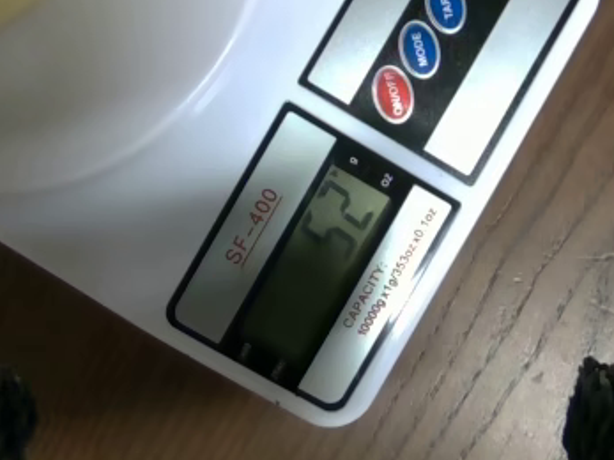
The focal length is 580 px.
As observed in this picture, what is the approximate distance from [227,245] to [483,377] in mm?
87

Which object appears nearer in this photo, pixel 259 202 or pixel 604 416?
pixel 604 416

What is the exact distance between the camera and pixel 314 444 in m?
0.178

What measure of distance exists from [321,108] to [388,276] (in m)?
0.049

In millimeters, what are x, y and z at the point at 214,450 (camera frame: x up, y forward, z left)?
(-67, 179, 28)

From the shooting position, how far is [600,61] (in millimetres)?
172

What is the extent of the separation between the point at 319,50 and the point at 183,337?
86 mm

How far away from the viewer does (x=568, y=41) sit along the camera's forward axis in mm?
160

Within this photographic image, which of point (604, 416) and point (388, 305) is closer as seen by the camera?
point (604, 416)

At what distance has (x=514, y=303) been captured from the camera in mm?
174

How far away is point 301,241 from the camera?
0.518ft

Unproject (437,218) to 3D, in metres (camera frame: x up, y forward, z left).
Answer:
(0.003, 0.159, -0.036)

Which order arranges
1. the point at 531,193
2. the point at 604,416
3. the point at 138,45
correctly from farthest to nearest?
the point at 531,193 → the point at 138,45 → the point at 604,416

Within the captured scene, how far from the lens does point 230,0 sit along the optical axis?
0.459ft

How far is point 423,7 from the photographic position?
0.507ft

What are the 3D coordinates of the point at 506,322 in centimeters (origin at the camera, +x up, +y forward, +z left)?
(-2.8, 17.4, -6.0)

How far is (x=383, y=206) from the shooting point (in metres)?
0.159

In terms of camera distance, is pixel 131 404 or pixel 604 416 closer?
pixel 604 416

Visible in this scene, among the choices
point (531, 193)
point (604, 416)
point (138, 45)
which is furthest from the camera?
point (531, 193)

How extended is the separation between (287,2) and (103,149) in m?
0.062

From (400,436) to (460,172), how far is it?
0.081 metres

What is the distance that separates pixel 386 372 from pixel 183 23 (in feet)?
0.356

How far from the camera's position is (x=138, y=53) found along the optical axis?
0.463 ft
